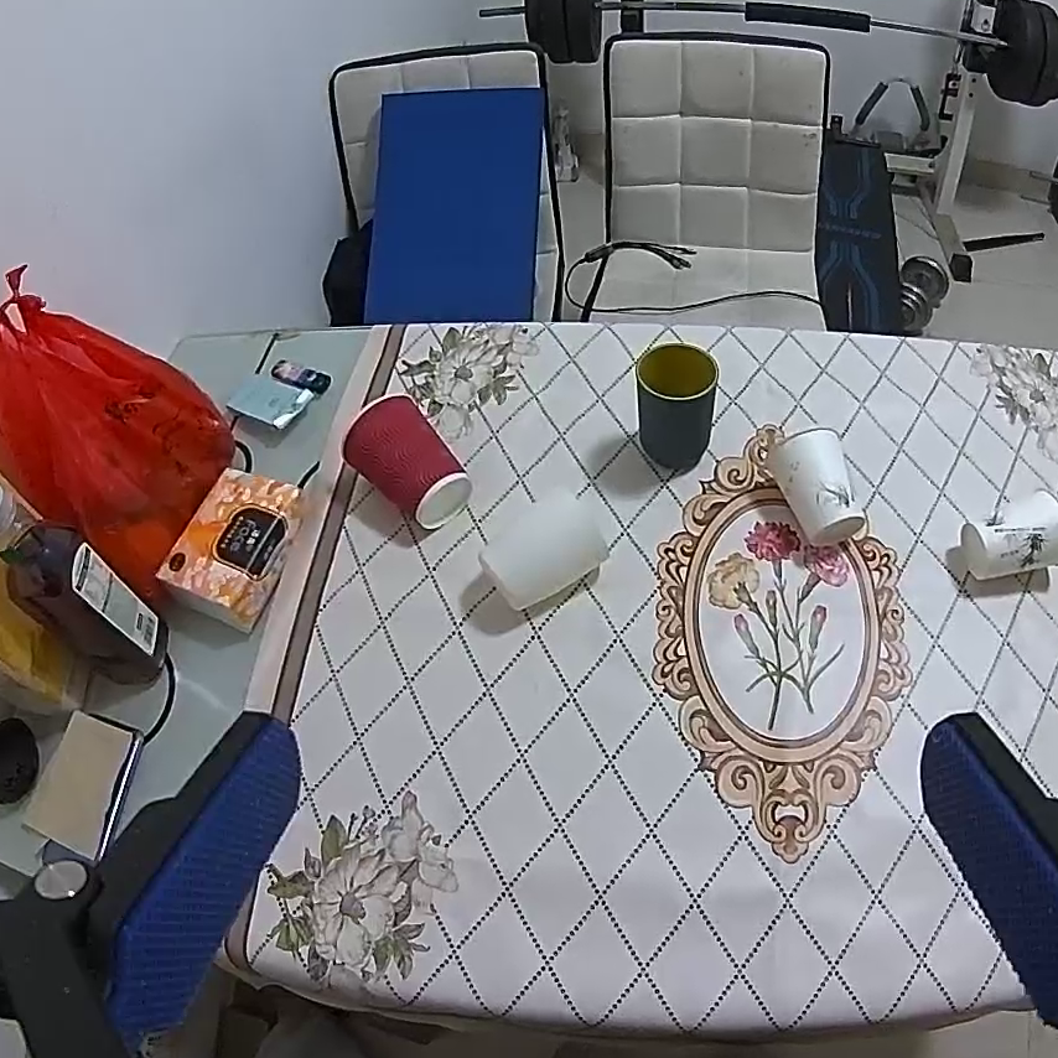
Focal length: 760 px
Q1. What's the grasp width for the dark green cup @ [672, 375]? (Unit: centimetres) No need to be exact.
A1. 7 cm.

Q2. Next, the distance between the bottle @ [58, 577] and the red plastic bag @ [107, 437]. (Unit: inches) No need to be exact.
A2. 7 in.

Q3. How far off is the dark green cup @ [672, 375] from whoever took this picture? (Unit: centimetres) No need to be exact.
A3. 70 cm.

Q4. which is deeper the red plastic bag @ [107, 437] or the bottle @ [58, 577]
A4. The red plastic bag.

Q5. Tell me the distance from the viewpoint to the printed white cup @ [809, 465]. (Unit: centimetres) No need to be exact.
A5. 66 cm.

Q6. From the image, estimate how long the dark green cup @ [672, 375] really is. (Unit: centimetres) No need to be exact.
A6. 12 cm.

